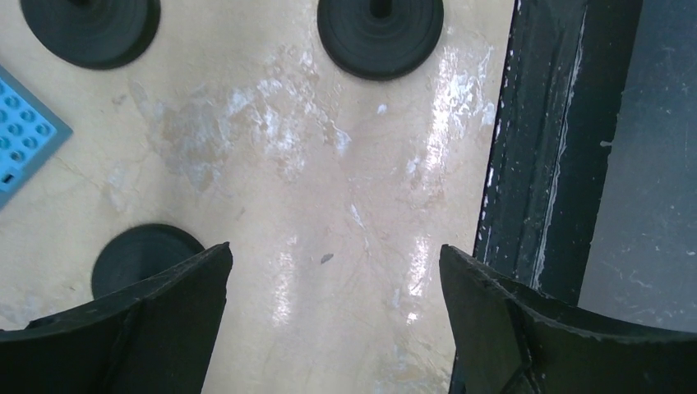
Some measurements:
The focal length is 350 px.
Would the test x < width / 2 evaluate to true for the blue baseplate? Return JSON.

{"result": "yes"}

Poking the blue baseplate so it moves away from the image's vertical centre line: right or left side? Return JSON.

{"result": "right"}

